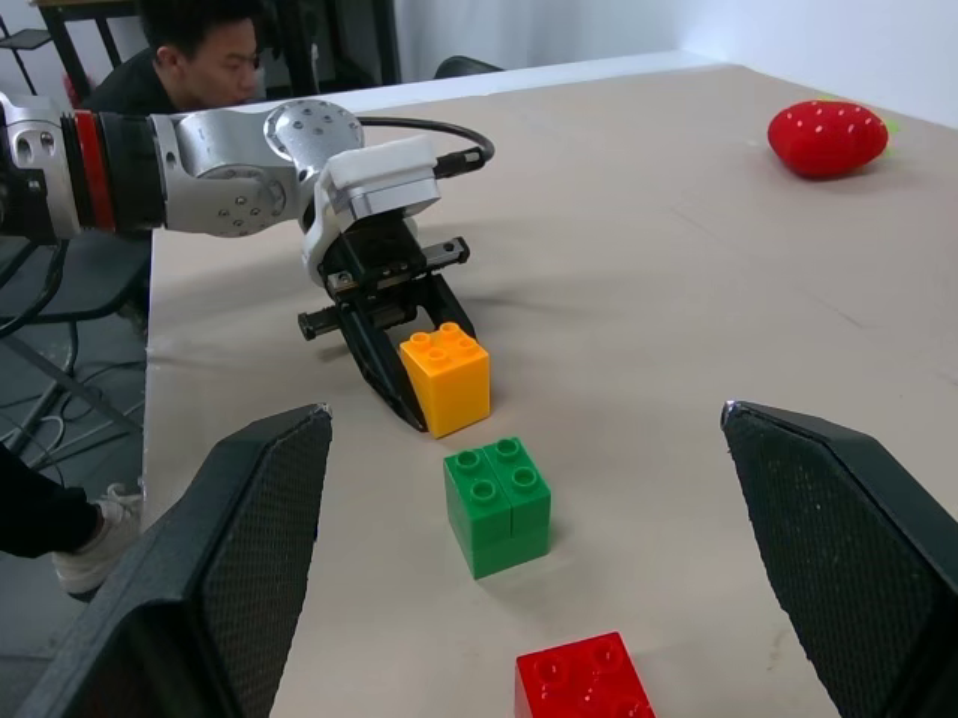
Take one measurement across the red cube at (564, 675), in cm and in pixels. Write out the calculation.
Actual size: about 3.0 cm
Opposite edges: (517, 675), (636, 675)
Apparent size = 636 - 517 = 119 px
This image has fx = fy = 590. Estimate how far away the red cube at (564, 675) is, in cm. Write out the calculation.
Depth = focal length * actual size / apparent size = 590 * 3.0 / 119 = 14.9 cm
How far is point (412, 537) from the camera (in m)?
0.23
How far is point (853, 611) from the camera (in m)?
0.07
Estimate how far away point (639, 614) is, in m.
0.20
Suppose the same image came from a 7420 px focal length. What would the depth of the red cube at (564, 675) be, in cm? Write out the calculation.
Depth = focal length * actual size / apparent size = 7420 * 3.0 / 119 = 187.1 cm
